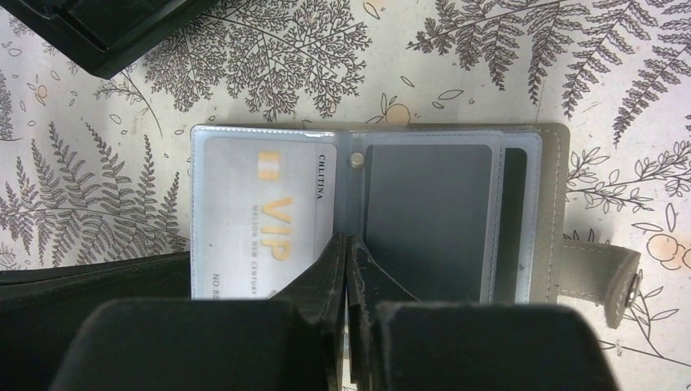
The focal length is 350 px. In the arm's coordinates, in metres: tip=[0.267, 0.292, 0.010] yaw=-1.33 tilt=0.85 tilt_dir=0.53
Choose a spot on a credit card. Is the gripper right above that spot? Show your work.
Credit card: at (265, 199)
Going straight down, the gripper lands at: (351, 240)
Gap right in the picture ≈ -0.028 m
Gap up in the picture ≈ 0.019 m
Picture right, in the arm's axes = (cos(yaw), sin(yaw)) = (cos(-1.33), sin(-1.33)) = (0.238, -0.971)
Picture up, in the arm's axes = (-sin(yaw), cos(yaw)) = (0.971, 0.238)
Move = gap right · picture right + gap up · picture up = -0.028 · (0.238, -0.971) + 0.019 · (0.971, 0.238) = (0.012, 0.032) m
Target = tip + move = (0.267, 0.292) + (0.012, 0.032) = (0.279, 0.324) m
Length of the move = √(0.012² + 0.032²) = 0.034 m
Lined up (within 0.02 m)? 0.034 ≥ 0.02, so no
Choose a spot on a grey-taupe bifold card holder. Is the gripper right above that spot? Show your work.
Grey-taupe bifold card holder: at (445, 191)
Going straight down, the gripper lands at: (351, 240)
Gap right in the picture ≈ 0.041 m
Gap up in the picture ≈ 0.023 m
Picture right, in the arm's axes = (cos(yaw), sin(yaw)) = (cos(-1.33), sin(-1.33)) = (0.238, -0.971)
Picture up, in the arm's axes = (-sin(yaw), cos(yaw)) = (0.971, 0.238)
Move = gap right · picture right + gap up · picture up = 0.041 · (0.238, -0.971) + 0.023 · (0.971, 0.238) = (0.032, -0.034) m
Target = tip + move = (0.267, 0.292) + (0.032, -0.034) = (0.299, 0.258) m
Length of the move = √(0.032² + (-0.034)²) = 0.047 m
Lined up (within 0.02 m)? 0.047 ≥ 0.02, so no
